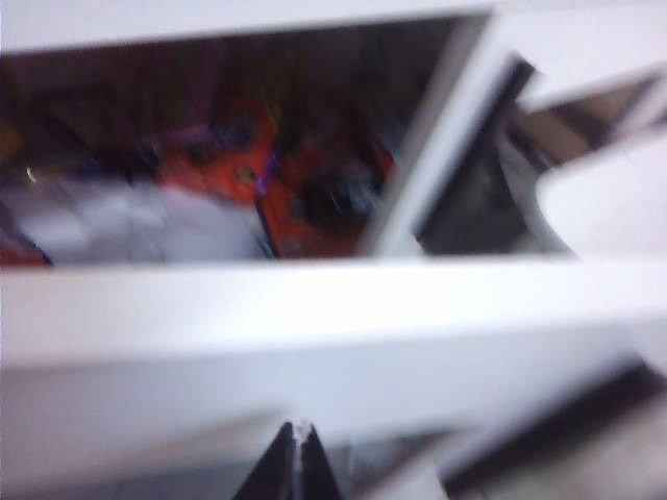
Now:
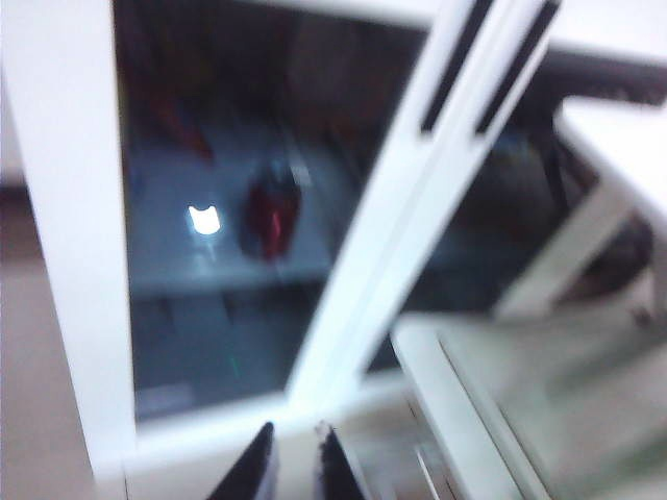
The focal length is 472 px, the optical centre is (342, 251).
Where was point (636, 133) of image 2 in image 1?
[638, 211]
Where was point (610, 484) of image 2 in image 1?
out of view
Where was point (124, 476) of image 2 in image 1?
out of view
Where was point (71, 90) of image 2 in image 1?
out of view
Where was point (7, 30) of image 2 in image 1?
out of view
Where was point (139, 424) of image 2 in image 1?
out of view
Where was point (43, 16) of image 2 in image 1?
out of view
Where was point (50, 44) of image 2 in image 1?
out of view
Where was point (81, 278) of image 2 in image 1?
out of view
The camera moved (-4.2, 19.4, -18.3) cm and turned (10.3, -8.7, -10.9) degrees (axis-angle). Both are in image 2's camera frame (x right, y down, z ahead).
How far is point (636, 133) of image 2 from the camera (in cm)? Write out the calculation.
Same point in image 1: (638, 211)
Lens distortion: small
With the camera's turn undone = (638, 211) rotated by (-10.3, 8.7, 10.9) degrees = (748, 368)
Shift in y = 368 - 133 = 235 px
Pixels from centre = 368 - 251 = 117 px
Depth = (focal length × move down - pixels from centre × move ahead) / shift = (472 × 19.4 - 117 × (-18.3)) / 235 = (9156.8 - (-2141.1)) / 235 = 11297.9 / 235 = 48.1 cm
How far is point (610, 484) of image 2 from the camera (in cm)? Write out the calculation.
Same point in image 1: out of view, so can't triangulate
Estimated depth ≈ 56.9 cm
